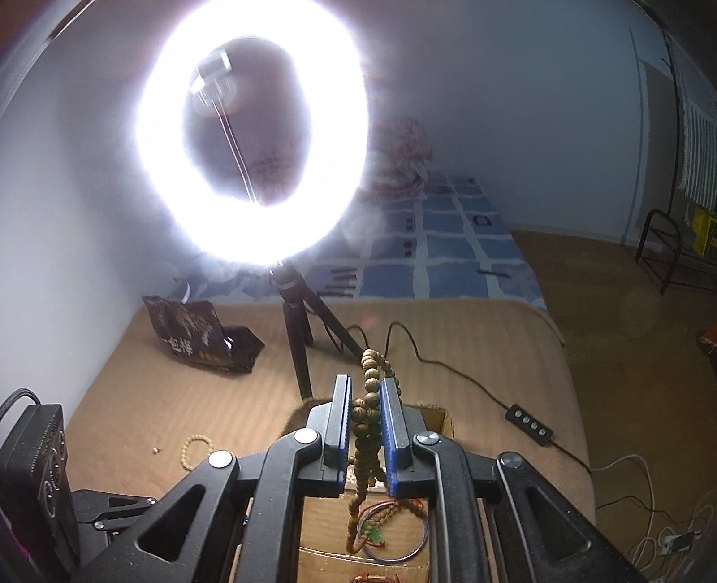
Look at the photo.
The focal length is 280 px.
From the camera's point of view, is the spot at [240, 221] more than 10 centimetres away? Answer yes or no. Yes
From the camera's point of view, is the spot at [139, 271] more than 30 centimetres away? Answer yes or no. Yes
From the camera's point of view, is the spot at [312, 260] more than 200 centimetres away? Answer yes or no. No
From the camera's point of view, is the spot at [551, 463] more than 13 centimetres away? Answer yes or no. Yes
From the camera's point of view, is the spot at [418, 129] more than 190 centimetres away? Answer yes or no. No
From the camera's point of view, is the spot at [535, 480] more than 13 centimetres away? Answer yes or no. No
